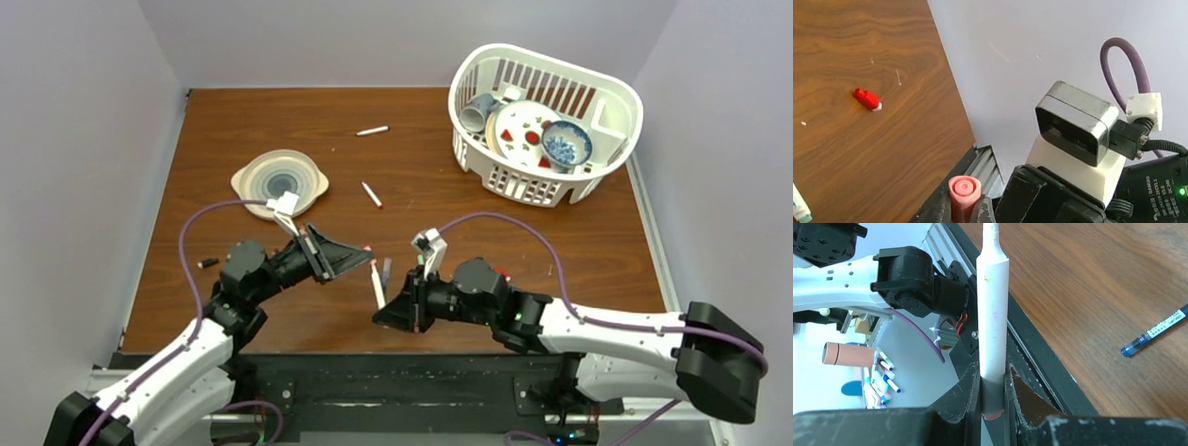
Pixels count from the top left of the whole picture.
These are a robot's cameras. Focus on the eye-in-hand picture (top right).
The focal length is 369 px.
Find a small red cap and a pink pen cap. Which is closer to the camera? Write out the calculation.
Small red cap: at (867, 98), depth ≈ 43.4 cm
Pink pen cap: at (960, 195), depth ≈ 13.6 cm
Comparison: 13.6 < 43.4
Closer: pink pen cap
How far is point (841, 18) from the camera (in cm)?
44.4
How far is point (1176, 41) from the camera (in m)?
0.68
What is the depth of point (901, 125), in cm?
51.8
